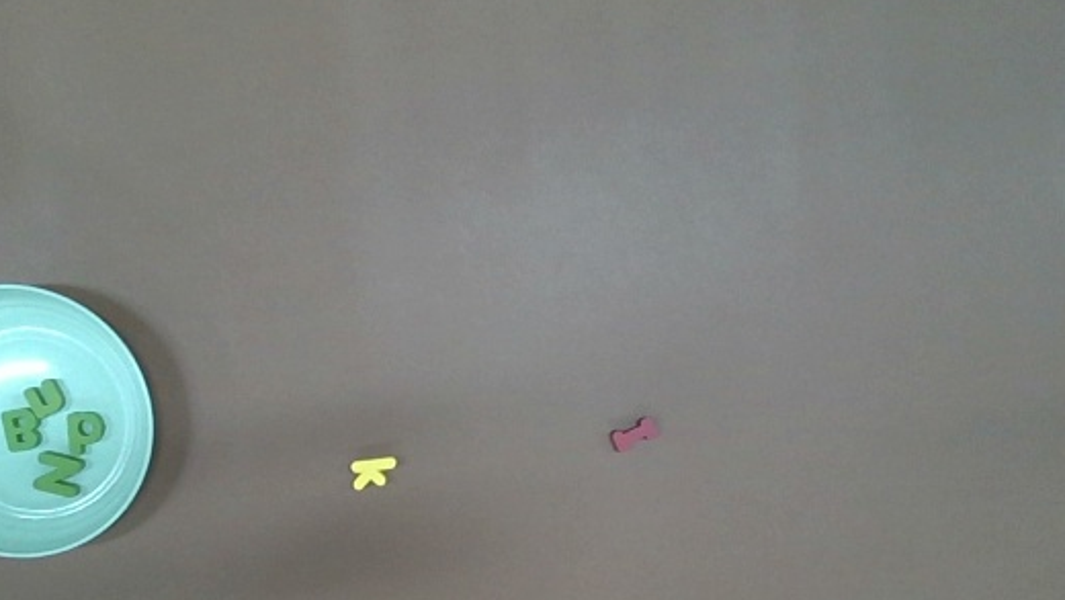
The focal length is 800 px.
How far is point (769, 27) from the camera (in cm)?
57.0
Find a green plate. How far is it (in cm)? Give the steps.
Position in the image: (13, 402)
Endpoints: (13, 285), (13, 555)
Apparent size = 555 − 285 = 270 px
Actual size ≈ 19.8 cm
Depth = focal length × actual size ÷ apparent size = 800 × 19.8 ÷ 270 = 58.7 cm
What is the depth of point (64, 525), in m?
0.587
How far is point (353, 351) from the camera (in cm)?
59.1
